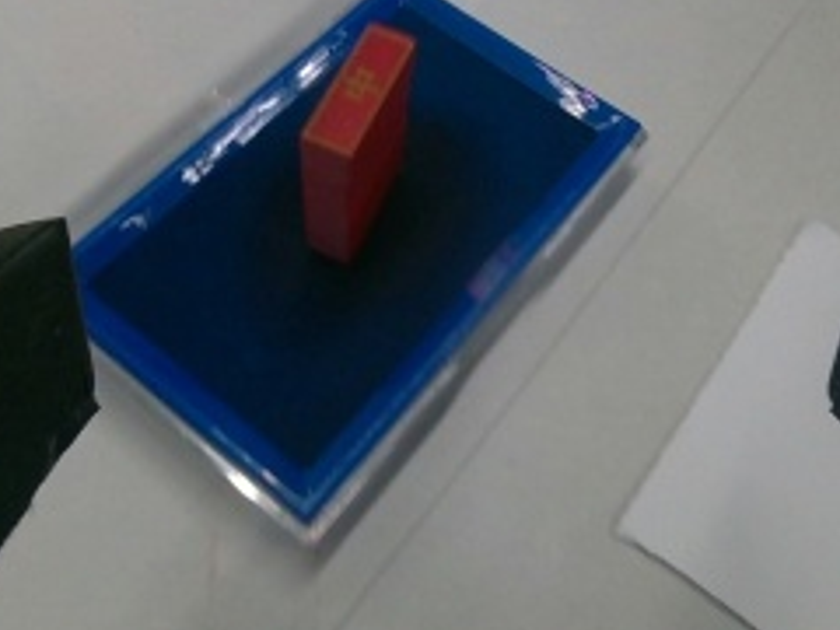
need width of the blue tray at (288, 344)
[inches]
The width of the blue tray at (288, 344) is 3.2 inches.
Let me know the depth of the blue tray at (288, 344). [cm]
From the lens, the blue tray at (288, 344) is about 16.8 centimetres away.
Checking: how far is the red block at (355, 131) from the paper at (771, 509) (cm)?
The vector from the red block at (355, 131) to the paper at (771, 509) has a length of 12.7 centimetres.
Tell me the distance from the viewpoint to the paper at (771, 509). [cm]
In this image, the depth of the paper at (771, 509) is roughly 17.6 centimetres.
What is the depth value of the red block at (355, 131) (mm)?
The estimated depth of the red block at (355, 131) from the camera is 147 millimetres.
